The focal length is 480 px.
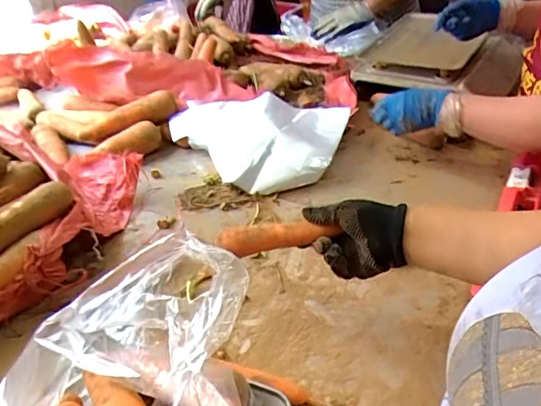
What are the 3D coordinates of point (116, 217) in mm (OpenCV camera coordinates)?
(-283, 27, 885)

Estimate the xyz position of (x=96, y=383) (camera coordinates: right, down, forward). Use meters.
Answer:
(-0.146, 0.152, 0.405)

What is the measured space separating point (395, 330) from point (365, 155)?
0.447 metres

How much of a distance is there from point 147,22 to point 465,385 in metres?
1.605

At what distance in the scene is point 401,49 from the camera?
118.1 cm

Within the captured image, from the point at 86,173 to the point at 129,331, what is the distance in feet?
2.011

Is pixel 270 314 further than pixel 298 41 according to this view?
No

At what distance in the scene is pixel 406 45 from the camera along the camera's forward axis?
3.915 feet

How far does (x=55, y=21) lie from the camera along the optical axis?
1741mm

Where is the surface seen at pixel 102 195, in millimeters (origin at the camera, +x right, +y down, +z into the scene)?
(-316, -14, 906)

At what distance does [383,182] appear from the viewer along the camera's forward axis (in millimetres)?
900

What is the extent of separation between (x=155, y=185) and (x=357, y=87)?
538mm

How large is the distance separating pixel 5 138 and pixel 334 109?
65.4 centimetres

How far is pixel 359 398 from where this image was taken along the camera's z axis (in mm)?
555

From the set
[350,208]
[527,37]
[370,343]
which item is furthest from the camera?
[527,37]

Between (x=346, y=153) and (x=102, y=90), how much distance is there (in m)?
0.638

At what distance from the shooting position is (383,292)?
67.9 centimetres

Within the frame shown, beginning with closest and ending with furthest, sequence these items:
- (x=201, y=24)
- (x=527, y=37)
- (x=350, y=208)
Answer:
(x=350, y=208) → (x=527, y=37) → (x=201, y=24)

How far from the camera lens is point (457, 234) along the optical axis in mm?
491

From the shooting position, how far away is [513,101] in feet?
2.524

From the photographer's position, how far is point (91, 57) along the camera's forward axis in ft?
3.759

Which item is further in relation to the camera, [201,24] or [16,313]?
[201,24]

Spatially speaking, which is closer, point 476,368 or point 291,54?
point 476,368
